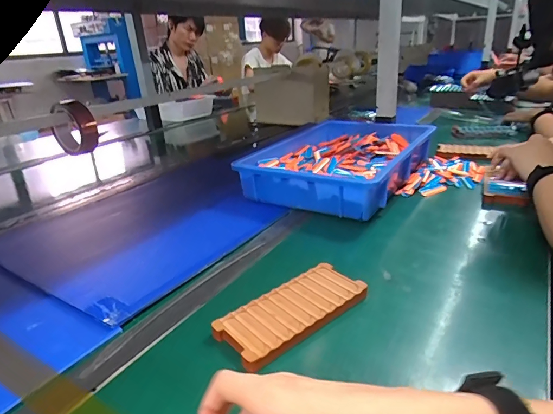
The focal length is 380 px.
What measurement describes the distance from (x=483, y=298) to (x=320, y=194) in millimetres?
291

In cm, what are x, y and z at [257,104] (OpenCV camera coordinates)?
(-8.7, -47.5, 177.4)

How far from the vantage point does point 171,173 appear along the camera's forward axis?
3.277 feet

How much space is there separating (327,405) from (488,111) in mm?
1570

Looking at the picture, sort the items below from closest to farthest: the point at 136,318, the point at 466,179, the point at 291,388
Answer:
the point at 291,388 → the point at 136,318 → the point at 466,179

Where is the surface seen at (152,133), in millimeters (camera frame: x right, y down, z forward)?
(-498, -295, 1535)

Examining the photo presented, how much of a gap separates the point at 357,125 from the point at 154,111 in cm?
84.4

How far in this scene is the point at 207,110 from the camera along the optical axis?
1880 mm

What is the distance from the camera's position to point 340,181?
0.608m

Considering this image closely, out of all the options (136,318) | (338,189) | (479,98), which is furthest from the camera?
(479,98)

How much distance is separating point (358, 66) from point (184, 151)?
109.8 centimetres

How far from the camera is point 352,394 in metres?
0.195

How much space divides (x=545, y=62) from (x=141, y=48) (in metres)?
1.232

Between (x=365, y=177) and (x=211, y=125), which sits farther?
(x=211, y=125)

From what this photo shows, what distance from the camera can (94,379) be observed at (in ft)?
1.200

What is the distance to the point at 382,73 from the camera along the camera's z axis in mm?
914

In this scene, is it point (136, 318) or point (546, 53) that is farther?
point (546, 53)

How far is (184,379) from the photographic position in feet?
1.234

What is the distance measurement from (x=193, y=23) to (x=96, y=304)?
2.075 metres

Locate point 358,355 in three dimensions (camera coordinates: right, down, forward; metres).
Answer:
(0.083, 0.150, 0.387)

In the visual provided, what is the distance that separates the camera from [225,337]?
0.400m

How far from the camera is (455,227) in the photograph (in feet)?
2.021
